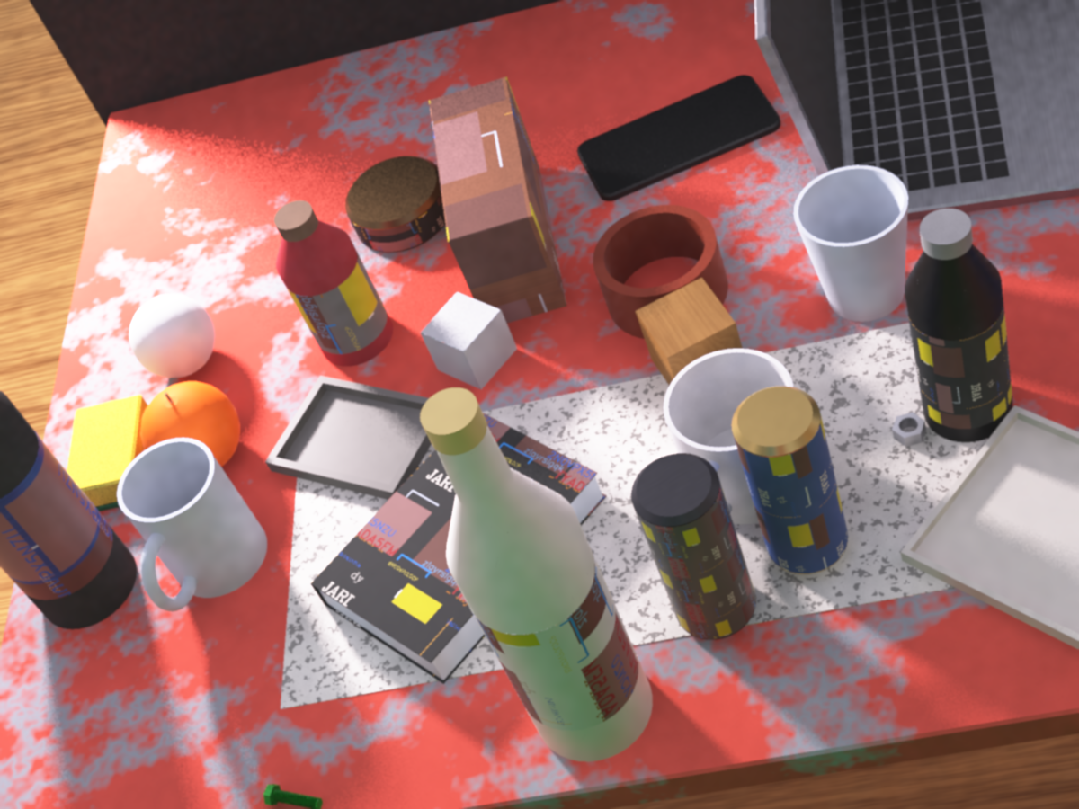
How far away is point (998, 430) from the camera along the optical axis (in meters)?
1.102

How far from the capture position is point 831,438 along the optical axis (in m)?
1.147

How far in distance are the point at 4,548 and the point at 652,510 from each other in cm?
46.1

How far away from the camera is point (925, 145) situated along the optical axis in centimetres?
128.4

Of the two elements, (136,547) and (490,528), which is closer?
(490,528)

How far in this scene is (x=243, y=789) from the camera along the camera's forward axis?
109.6 centimetres

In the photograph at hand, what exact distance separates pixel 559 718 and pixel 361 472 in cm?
30.8

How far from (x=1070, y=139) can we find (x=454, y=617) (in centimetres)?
57.7

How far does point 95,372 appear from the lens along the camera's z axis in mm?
1392

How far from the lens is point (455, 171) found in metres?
1.277

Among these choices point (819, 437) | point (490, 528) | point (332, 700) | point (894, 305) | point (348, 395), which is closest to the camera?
point (490, 528)

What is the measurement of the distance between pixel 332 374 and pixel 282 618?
0.733 feet

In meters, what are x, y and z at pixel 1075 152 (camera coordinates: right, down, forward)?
(0.393, -0.185, 1.238)

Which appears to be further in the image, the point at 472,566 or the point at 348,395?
the point at 348,395

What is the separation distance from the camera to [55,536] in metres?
1.153

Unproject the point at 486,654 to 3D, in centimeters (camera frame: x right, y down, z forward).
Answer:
(-3.5, 16.5, 111.1)

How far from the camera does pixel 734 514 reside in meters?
1.115
